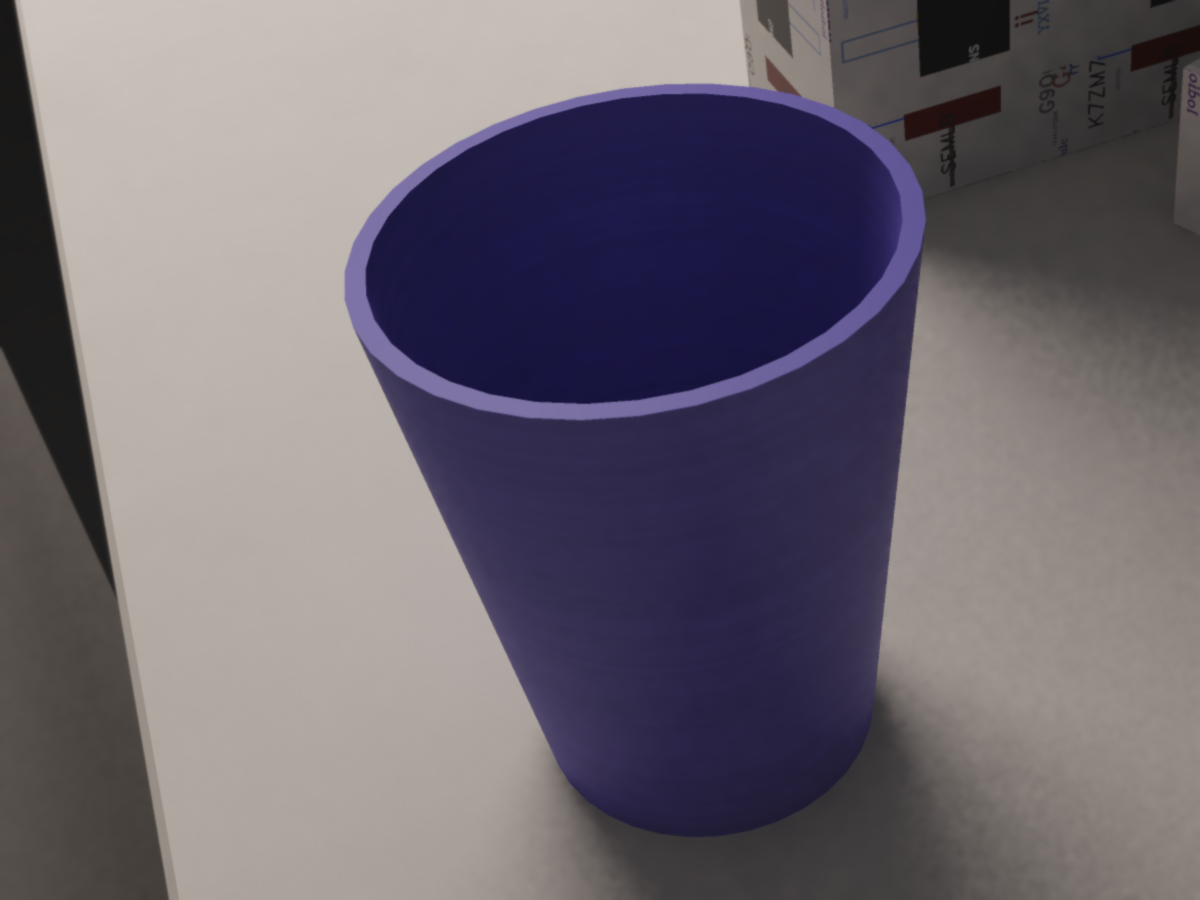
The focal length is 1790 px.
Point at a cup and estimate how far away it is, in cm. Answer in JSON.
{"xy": [681, 513], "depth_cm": 22.9}
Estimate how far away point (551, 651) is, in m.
0.260
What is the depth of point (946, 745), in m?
0.294
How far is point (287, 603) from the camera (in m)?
0.344
